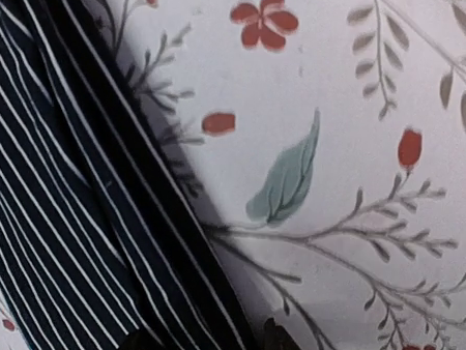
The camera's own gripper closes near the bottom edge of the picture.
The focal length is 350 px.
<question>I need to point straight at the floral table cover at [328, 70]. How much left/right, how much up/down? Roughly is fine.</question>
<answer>29 mm to the right, then 73 mm up</answer>
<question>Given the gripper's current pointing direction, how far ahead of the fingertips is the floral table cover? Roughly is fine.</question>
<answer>19 mm</answer>
